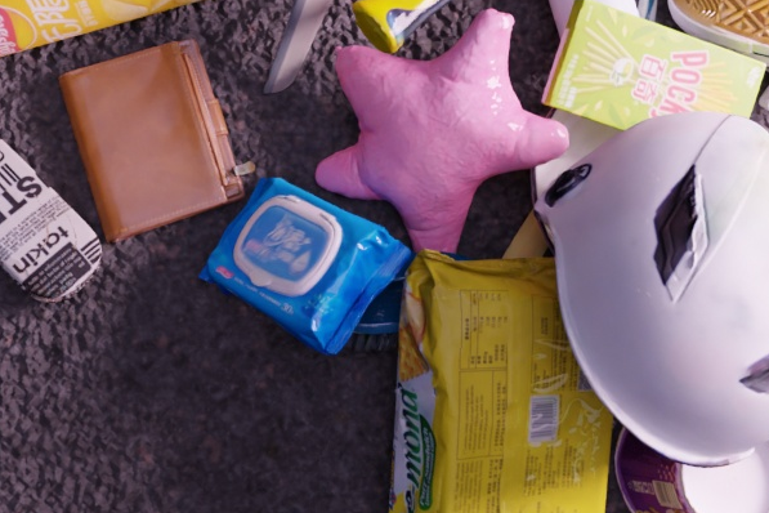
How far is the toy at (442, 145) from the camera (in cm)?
87.4
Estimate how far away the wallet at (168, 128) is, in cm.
87.5
